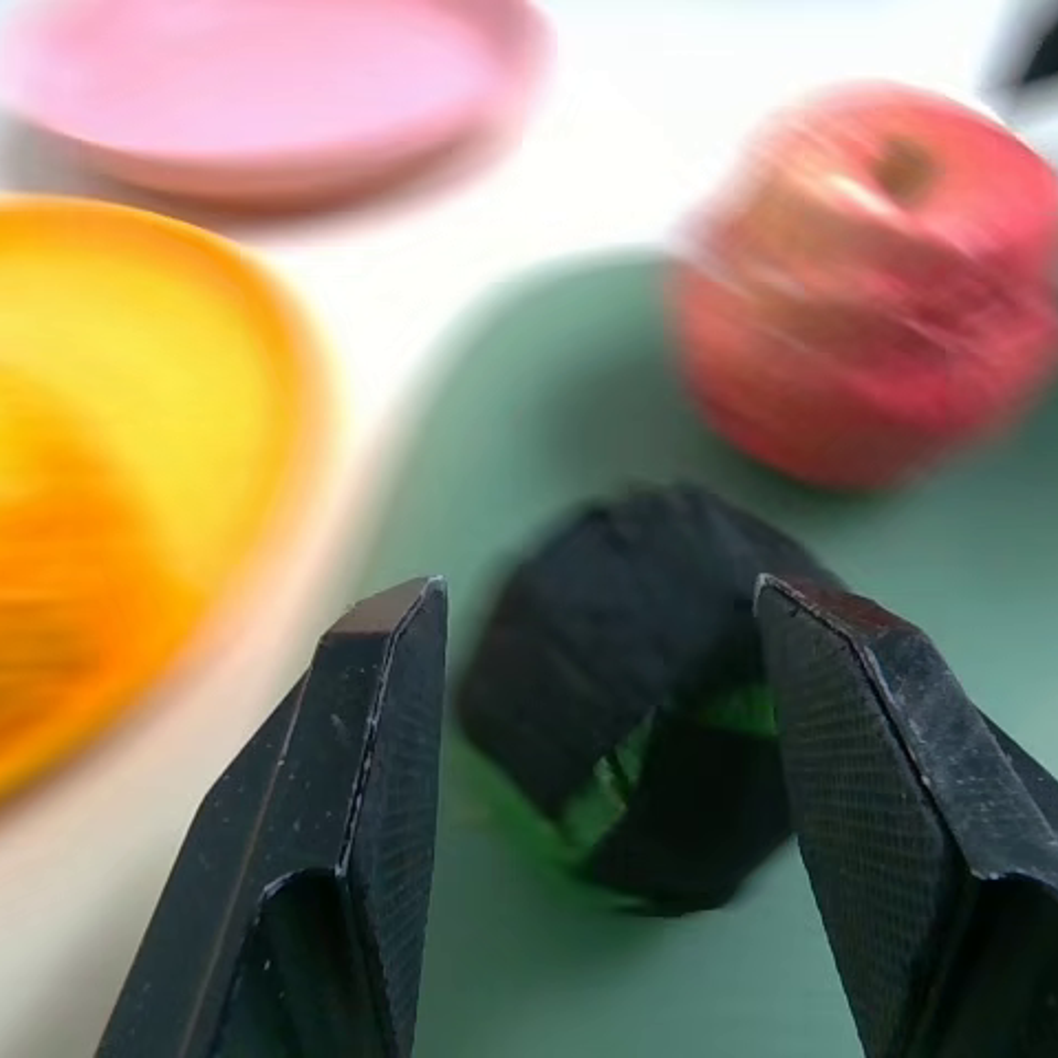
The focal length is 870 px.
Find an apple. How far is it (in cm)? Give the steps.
Pixel: (867, 287)
Edge pixels: (751, 452), (1008, 133)
Size in pixels = sqrt((1008 - 751)**2 + (452 - 133)**2) = 410 px
True size ~ 7.8 cm
Depth = focal length * true size / size in pixels = 870 * 7.8 / 410 = 16.6 cm
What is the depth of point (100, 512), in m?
0.164
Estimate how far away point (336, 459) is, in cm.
21.0
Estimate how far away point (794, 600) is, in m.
0.094
